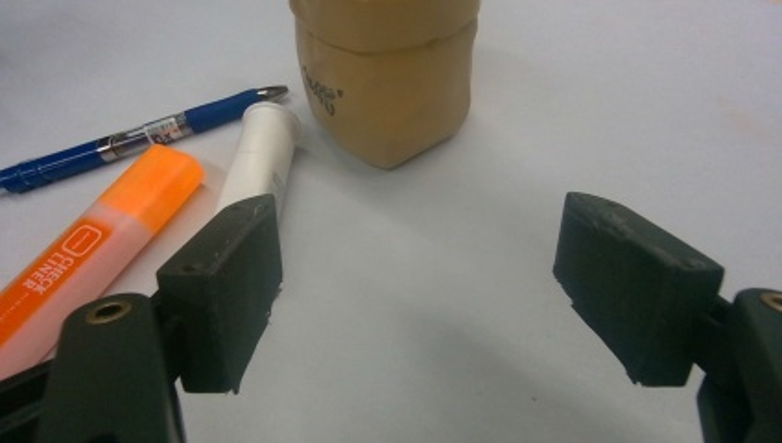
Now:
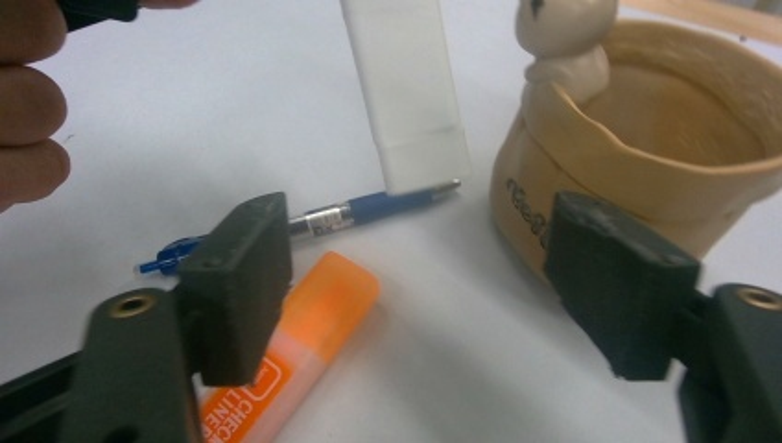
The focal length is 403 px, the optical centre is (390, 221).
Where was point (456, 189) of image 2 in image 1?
[286, 94]
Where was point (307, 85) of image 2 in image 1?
[162, 30]
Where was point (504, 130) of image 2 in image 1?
hidden
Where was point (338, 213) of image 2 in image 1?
[173, 121]
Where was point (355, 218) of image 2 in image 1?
[192, 127]
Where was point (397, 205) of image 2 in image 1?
[231, 112]
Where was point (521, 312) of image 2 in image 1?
[329, 178]
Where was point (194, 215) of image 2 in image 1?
[43, 144]
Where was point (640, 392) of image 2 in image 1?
[416, 218]
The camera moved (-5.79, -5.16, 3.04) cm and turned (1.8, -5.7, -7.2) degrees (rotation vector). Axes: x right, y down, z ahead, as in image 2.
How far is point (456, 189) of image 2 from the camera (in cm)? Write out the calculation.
Match in image 1: (286, 94)
Lens distortion: small
Without the rotation = (286, 94) rotated by (-1.8, 5.7, 7.2) degrees = (344, 101)
Parallax in x = 344 − 456 = -112 px
Pixels from centre = 344 − 390 = -46 px
Depth = (focal length × move right − pixels from centre × move ahead) / parallax = (403 × (-5.79) − (-46) × 3.04) / (-112) = (-2333.37 − (-139.84)) / (-112) = -2193.53 / (-112) = 19.6 cm
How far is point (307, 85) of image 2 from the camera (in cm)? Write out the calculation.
Match in image 1: (162, 30)
Lens distortion: small
Without the rotation = (162, 30) rotated by (-1.8, 5.7, 7.2) degrees = (238, 31)
Parallax in x = 238 − 307 = -69 px
Pixels from centre = 238 − 390 = -152 px
Depth = (focal length × move right − pixels from centre × move ahead) / parallax = (403 × (-5.79) − (-152) × 3.04) / (-69) = (-2333.37 − (-462.08)) / (-69) = -1871.29 / (-69) = 27.1 cm
